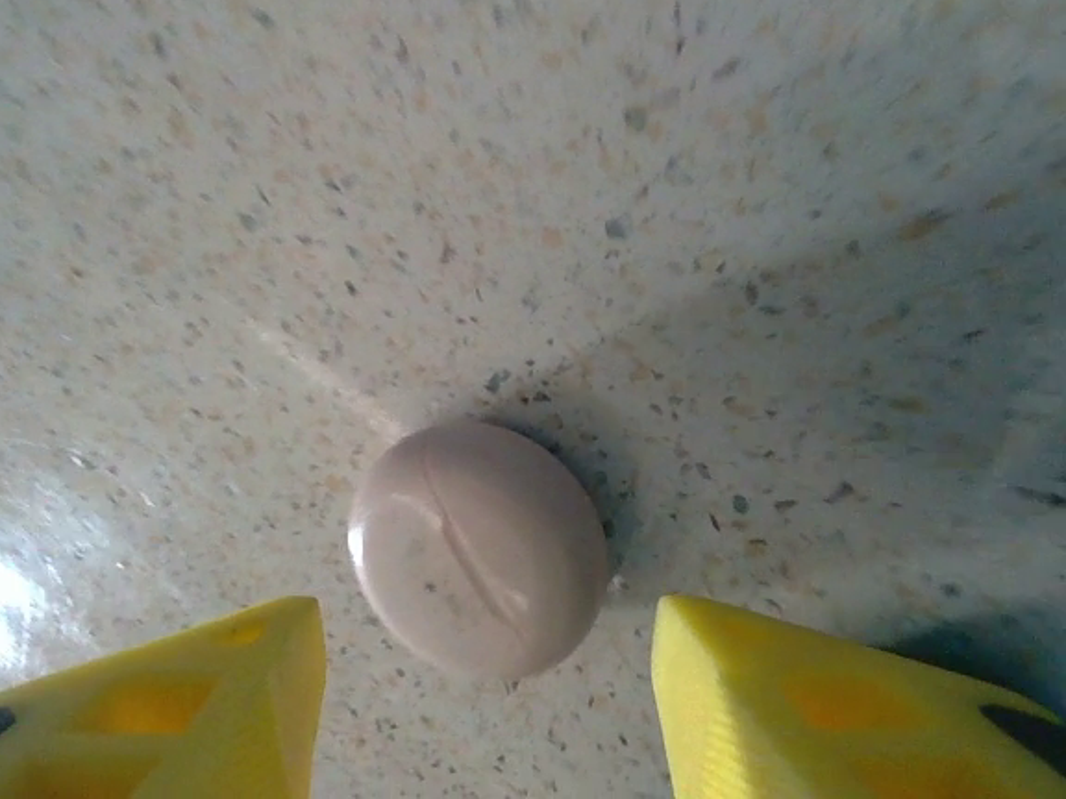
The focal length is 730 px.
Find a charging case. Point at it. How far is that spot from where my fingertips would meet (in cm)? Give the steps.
Where the fingertips would meet: pixel (487, 631), depth ≈ 9.3 cm
Charging case: pixel (478, 546), depth ≈ 12.3 cm
Forward = object depth − fingertip depth = 12.3 − 9.3 = 3.0 cm
Right of the fingertips ≈ -0.1 cm
Down from the fingertips ≈ -0.4 cm
Total distance = √(forward² + right² + down²) = √(3.0² + (-0.1)² + (-0.4)²) = 3.0 cm
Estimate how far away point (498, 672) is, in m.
0.129
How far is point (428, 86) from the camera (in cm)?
12.5
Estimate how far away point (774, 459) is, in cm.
11.8
